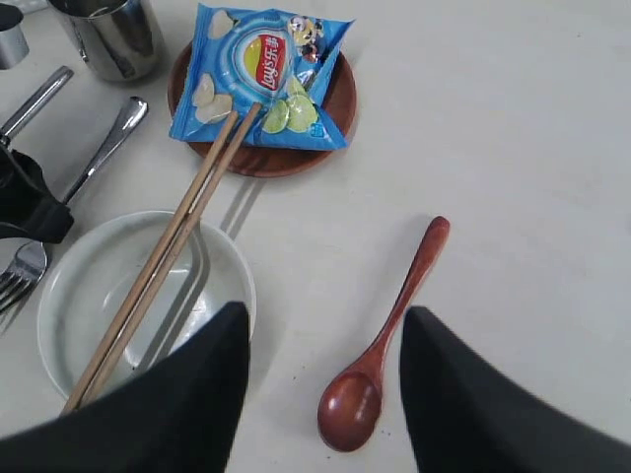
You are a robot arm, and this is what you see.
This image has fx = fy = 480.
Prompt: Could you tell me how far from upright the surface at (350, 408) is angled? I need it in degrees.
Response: 80°.

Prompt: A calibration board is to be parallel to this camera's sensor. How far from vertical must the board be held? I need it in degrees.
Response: 73°.

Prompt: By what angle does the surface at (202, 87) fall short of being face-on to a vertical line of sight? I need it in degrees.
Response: 22°.

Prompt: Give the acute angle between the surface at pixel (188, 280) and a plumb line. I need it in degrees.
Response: 87°.

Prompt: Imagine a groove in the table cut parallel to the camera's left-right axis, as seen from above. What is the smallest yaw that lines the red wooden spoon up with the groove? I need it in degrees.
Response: 62°.

